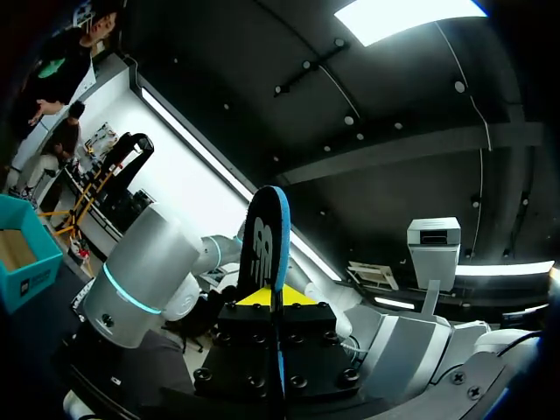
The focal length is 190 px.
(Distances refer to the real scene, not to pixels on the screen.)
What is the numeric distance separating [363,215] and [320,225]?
3.390 feet

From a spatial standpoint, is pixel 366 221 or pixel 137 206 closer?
pixel 137 206

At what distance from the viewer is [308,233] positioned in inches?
148.04

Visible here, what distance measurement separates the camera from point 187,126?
2.419m

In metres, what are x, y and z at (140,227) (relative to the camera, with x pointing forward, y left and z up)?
(0.163, 0.153, -0.015)

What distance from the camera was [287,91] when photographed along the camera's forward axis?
189.7 cm

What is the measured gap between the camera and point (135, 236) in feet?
0.514

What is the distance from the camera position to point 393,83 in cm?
123.5

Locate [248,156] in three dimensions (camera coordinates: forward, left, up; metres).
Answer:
(3.099, 0.536, 1.020)

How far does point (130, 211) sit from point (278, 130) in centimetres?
249.1

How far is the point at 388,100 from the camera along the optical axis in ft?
4.657

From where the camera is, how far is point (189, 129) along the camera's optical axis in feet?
7.999

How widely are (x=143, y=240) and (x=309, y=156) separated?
267.4cm

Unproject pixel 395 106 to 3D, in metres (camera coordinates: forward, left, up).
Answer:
(1.420, -1.243, 1.147)

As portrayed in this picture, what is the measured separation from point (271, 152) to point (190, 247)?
10.675ft

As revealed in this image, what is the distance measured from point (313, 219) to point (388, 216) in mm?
1544

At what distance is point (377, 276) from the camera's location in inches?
125.65

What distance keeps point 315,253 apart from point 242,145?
8.593ft

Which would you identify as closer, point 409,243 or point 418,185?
point 409,243

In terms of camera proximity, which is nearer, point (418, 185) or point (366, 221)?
point (418, 185)

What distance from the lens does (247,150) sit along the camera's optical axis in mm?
3080

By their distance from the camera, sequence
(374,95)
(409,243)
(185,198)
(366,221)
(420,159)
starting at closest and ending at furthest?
1. (409,243)
2. (374,95)
3. (420,159)
4. (185,198)
5. (366,221)

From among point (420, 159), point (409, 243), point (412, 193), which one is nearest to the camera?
point (409, 243)
